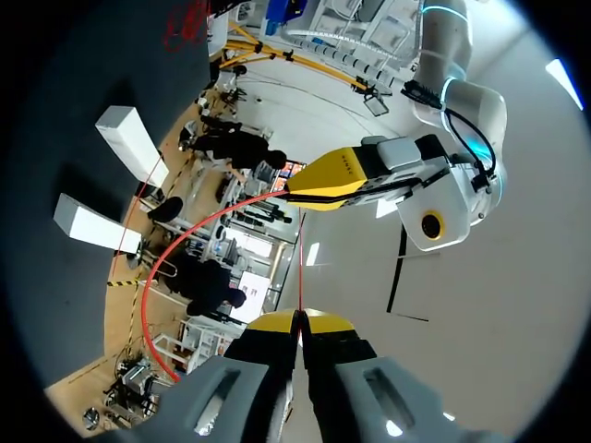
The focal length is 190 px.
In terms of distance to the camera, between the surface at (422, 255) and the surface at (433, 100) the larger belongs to the surface at (422, 255).
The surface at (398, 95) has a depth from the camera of 1.7m.
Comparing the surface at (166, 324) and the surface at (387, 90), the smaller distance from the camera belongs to the surface at (387, 90).
